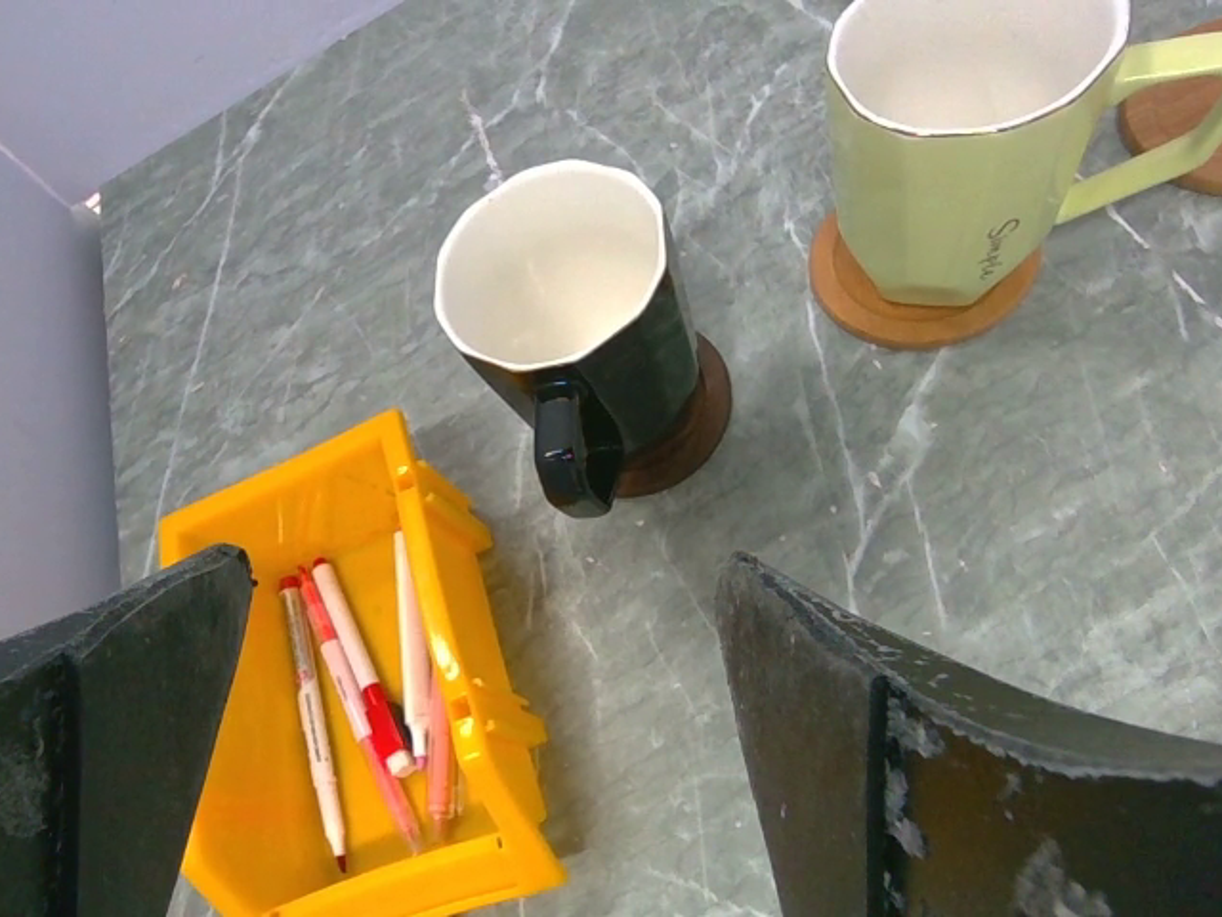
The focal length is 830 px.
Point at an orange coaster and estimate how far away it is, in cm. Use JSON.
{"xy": [898, 325], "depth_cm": 34.1}
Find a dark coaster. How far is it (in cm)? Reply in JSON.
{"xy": [663, 467], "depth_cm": 35.0}
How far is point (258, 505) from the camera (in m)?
0.346
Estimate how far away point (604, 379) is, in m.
0.276
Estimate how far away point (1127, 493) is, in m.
0.293
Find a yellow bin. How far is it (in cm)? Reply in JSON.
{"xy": [319, 507], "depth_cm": 35.9}
